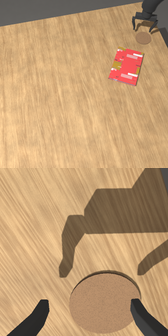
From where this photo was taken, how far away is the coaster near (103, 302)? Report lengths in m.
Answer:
Somewhere near 0.188 metres.
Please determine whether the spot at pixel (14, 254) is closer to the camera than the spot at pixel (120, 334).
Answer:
yes
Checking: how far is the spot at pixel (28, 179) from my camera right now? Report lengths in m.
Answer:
0.150 metres or so.
